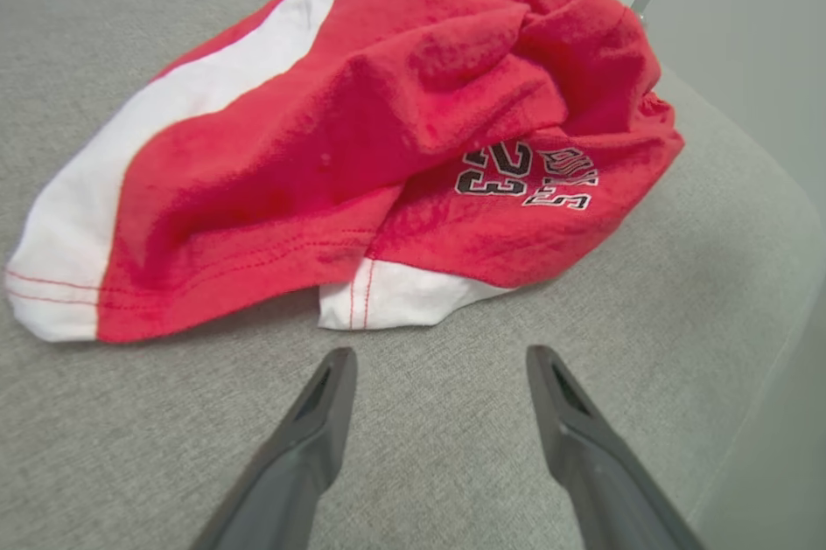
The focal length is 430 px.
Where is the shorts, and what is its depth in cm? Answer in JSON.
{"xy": [348, 142], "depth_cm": 14.0}
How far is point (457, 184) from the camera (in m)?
0.173
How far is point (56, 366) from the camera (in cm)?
12.0
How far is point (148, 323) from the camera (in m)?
0.130
